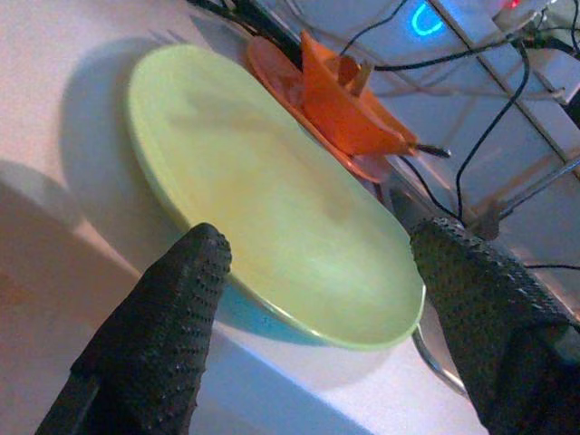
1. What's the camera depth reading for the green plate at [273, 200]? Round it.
23 cm
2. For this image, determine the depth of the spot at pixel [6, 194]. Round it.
12 cm
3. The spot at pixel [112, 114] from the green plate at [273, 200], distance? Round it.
10 cm
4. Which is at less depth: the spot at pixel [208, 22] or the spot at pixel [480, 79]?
the spot at pixel [208, 22]
